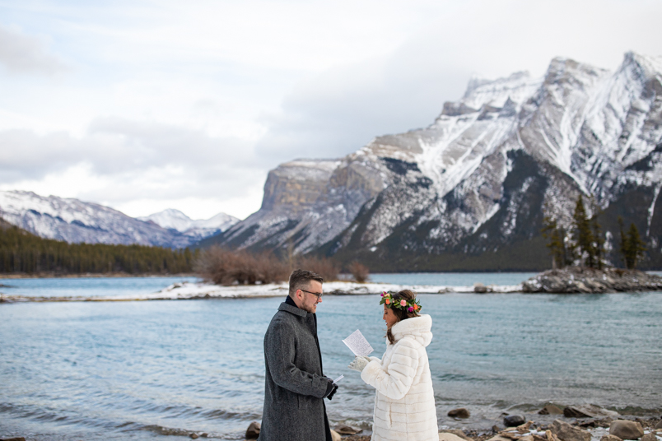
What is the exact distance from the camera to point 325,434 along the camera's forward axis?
467 centimetres

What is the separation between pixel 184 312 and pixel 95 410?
1265 inches

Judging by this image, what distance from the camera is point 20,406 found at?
12438 mm

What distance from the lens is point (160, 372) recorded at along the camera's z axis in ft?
55.2

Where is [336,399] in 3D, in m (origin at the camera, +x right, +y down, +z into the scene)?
(0.14, 4.81, 13.20)

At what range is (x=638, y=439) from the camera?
8.40 m

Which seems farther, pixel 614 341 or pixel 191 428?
pixel 614 341

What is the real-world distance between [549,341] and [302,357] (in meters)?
22.3

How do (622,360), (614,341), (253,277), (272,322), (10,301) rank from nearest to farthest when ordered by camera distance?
1. (272,322)
2. (622,360)
3. (614,341)
4. (10,301)
5. (253,277)

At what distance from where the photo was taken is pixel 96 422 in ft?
36.1

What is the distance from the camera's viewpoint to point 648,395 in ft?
42.4

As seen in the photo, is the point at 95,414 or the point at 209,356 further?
the point at 209,356

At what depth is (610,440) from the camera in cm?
837

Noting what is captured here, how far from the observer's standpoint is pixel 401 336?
4321 millimetres

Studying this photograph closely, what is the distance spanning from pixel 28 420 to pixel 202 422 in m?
4.01

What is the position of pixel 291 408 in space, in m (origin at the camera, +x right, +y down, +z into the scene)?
(-0.36, 1.69, 4.42)

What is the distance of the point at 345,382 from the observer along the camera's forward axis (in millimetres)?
14987

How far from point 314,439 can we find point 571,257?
8136cm

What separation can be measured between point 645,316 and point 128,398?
3424 centimetres

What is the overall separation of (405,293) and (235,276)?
222 feet

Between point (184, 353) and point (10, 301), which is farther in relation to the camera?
point (10, 301)

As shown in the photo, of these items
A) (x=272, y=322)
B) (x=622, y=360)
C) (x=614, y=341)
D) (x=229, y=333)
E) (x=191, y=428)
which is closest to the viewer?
(x=272, y=322)

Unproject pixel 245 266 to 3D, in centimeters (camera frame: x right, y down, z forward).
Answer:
(-1212, 654, 6994)
